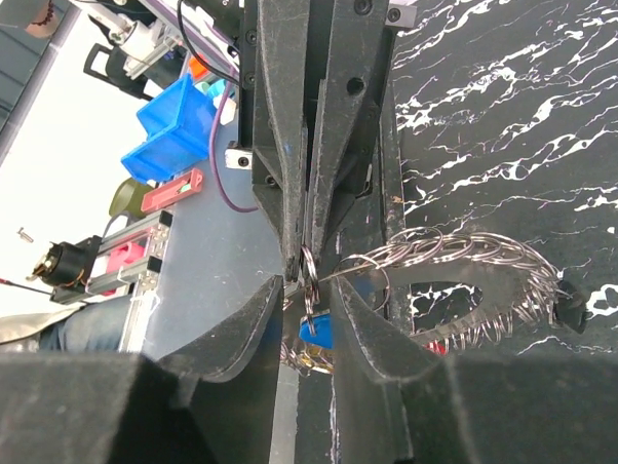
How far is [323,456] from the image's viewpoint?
0.436 metres

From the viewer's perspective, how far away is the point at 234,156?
218 millimetres

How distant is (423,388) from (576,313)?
1.252 feet

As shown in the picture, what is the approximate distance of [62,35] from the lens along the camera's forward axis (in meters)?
2.431

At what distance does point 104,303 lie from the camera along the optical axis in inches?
37.25

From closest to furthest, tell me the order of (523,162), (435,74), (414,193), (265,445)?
1. (265,445)
2. (523,162)
3. (414,193)
4. (435,74)

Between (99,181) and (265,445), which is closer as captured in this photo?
(265,445)

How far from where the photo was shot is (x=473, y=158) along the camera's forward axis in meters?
0.472

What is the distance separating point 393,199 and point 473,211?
0.362 ft

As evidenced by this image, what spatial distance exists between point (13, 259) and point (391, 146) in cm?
232.2

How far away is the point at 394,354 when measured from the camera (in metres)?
0.076

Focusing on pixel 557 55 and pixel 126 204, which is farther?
pixel 126 204

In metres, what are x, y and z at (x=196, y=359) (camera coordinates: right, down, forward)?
(-0.020, 0.023, 0.072)

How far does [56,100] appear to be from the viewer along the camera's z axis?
2.376 m

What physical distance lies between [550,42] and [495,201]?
0.698 feet

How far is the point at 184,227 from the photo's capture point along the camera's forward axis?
0.832 meters

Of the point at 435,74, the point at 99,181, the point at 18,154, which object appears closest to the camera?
the point at 435,74

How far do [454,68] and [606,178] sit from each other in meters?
0.258

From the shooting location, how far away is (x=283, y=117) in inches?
6.40

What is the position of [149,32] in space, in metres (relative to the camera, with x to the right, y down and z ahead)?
(-0.523, -0.654, 1.306)

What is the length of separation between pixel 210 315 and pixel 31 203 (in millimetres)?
2107

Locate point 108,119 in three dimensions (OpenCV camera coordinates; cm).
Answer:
(-128.8, -72.1, 256.6)
